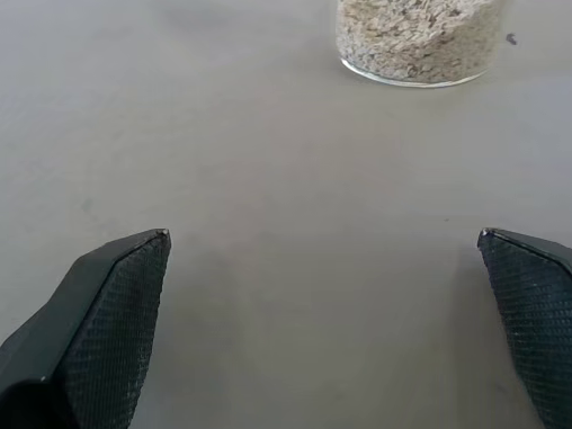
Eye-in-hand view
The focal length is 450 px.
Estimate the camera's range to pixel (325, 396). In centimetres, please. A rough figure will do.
It's about 9 cm away.
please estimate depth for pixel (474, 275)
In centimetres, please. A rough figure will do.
I'd estimate 10 cm.
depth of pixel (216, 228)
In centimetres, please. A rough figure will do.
It's 11 cm away.
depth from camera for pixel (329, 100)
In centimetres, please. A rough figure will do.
16 cm from the camera.
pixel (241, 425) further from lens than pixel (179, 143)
no
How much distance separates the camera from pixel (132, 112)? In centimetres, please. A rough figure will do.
It's roughly 15 cm from the lens.
